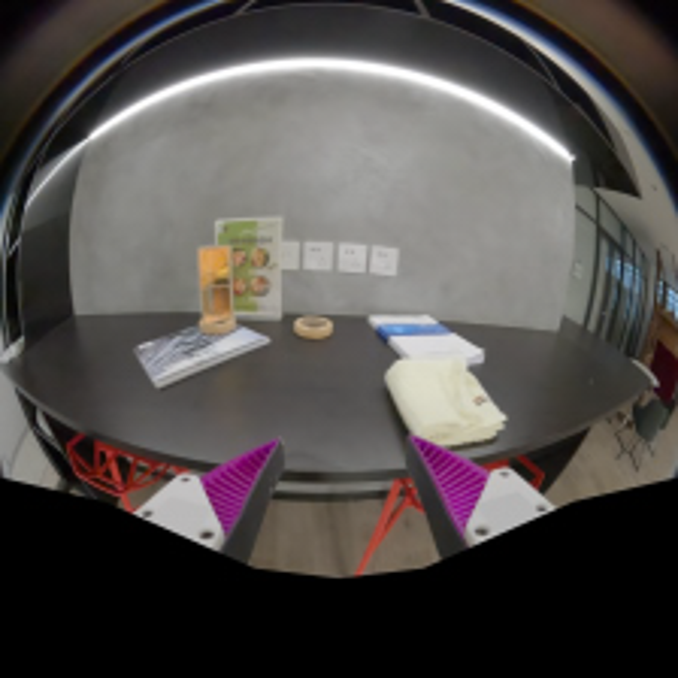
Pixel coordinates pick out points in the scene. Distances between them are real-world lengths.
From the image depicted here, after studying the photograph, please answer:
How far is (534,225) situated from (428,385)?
908mm

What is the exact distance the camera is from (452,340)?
26.62 inches

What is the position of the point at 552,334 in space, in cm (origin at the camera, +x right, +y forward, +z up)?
(96.0, 90.0, 1.7)

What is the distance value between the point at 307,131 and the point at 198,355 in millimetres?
715

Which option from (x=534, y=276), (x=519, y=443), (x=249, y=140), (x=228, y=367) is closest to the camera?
(x=519, y=443)

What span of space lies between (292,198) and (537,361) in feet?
2.928

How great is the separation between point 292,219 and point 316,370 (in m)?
0.477

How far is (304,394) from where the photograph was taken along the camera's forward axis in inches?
17.99

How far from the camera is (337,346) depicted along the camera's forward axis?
64.9 cm

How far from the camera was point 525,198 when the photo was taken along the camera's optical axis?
0.730 meters

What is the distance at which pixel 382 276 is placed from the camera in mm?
825

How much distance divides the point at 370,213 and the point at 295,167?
0.901 ft

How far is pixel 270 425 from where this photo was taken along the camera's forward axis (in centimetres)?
37.8

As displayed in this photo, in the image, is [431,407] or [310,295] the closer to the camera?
[431,407]

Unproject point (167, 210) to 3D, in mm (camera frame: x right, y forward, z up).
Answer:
(-576, 669, 430)

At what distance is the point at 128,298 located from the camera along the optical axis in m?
0.761

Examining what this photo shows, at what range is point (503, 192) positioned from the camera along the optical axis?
723 mm

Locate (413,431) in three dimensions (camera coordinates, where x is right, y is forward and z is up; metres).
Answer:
(0.106, 0.354, -0.133)

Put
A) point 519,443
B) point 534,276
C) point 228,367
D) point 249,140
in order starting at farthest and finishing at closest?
point 534,276 → point 249,140 → point 228,367 → point 519,443

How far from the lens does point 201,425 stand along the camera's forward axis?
0.353 m

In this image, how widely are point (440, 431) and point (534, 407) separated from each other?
0.278 m

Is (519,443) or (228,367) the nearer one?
(519,443)
